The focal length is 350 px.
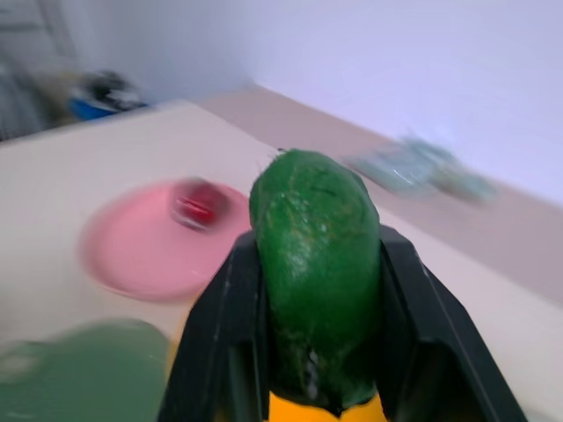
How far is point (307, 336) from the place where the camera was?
0.209ft

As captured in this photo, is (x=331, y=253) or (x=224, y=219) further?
(x=224, y=219)

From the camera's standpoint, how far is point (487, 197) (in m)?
0.465

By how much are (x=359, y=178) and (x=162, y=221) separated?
381mm

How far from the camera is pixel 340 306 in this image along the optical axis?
63 millimetres

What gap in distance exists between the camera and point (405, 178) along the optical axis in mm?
489

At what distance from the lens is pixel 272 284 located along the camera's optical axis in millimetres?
65

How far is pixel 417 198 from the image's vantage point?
0.465 meters

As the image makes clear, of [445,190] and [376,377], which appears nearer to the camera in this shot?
[376,377]

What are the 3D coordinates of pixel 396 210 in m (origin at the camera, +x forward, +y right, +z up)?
(0.445, 0.153, -0.001)

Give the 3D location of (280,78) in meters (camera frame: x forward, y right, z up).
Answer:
(0.770, 0.007, 0.291)

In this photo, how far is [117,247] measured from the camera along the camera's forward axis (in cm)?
38.9

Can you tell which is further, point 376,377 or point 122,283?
point 122,283

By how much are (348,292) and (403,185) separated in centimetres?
45.4

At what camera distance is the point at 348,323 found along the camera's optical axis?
0.064 meters

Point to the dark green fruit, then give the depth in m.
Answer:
(317, 265), 0.063 m

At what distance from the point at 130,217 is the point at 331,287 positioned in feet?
1.347
